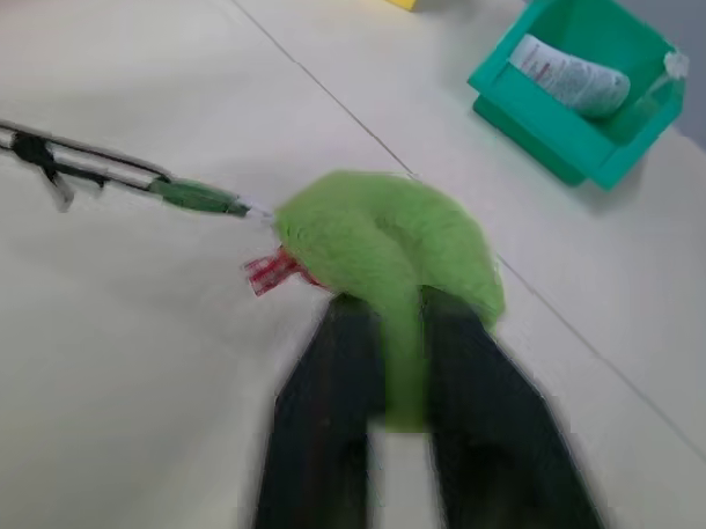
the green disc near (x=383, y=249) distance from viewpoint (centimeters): 9.2
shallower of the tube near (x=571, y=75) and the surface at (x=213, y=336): surface at (x=213, y=336)
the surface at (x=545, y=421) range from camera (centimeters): 6.4
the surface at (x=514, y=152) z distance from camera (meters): 0.358
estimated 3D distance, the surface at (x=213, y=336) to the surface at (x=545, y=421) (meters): 0.138
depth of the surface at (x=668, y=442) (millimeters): 252
